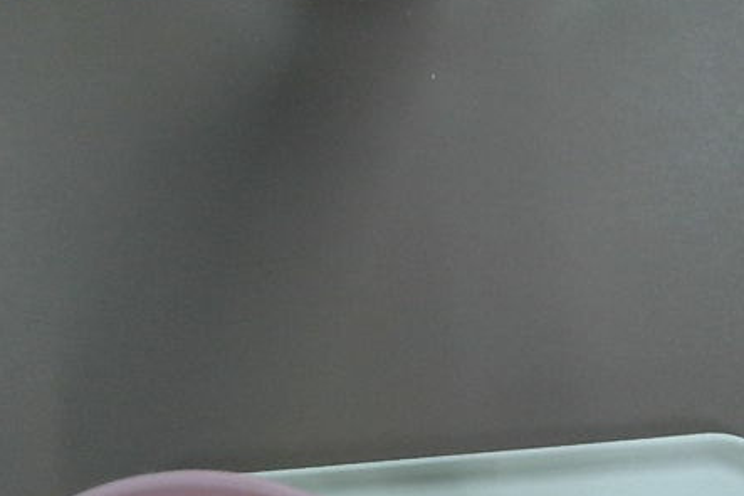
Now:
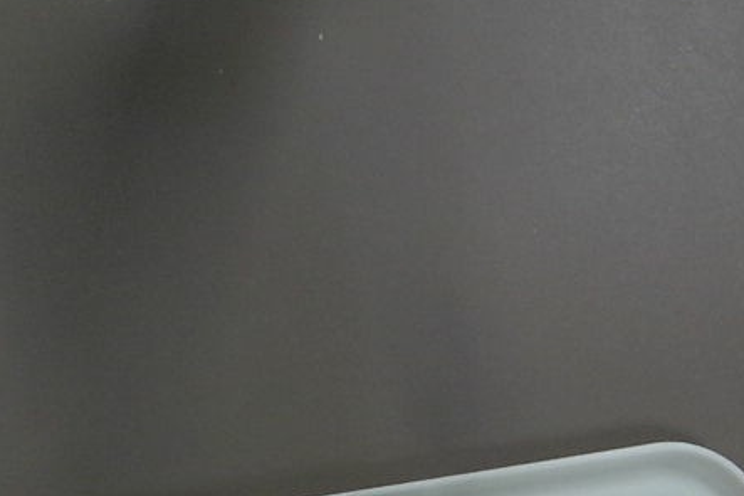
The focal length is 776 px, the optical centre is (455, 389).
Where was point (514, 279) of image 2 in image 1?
[589, 286]
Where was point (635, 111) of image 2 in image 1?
[704, 148]
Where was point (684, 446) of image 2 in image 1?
[731, 437]
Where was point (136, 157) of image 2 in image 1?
[274, 168]
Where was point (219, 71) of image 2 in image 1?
[348, 101]
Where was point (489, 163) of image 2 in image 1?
[573, 187]
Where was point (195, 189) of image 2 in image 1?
[321, 197]
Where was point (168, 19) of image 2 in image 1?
[309, 57]
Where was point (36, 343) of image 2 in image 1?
[178, 318]
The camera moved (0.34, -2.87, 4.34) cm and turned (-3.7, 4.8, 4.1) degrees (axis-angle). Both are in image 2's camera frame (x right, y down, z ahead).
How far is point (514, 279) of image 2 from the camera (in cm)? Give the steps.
Match in image 1: (589, 286)
Lens distortion: small
Without the rotation = (589, 286) rotated by (3.7, -4.8, -4.1) degrees = (515, 229)
Shift in y = 229 - 279 = -50 px
Pixels from centre = 229 - 389 = -160 px
Depth = (focal length * move down - pixels from centre * move ahead) / shift = (776 * (-2.87) - (-160) * 4.34) / (-50) = (-2227.12 - (-694.4)) / (-50) = -1532.72 / (-50) = 30.7 cm
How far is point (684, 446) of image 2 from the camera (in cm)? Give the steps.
Match in image 1: (731, 437)
Lens distortion: small
Without the rotation = (731, 437) rotated by (3.7, -4.8, -4.1) degrees = (660, 369)
Shift in y = 369 - 446 = -77 px
Pixels from centre = 369 - 389 = -20 px
Depth = (focal length * move down - pixels from centre * move ahead) / shift = (776 * (-2.87) - (-20) * 4.34) / (-77) = (-2227.12 - (-86.8)) / (-77) = -2140.32 / (-77) = 27.8 cm
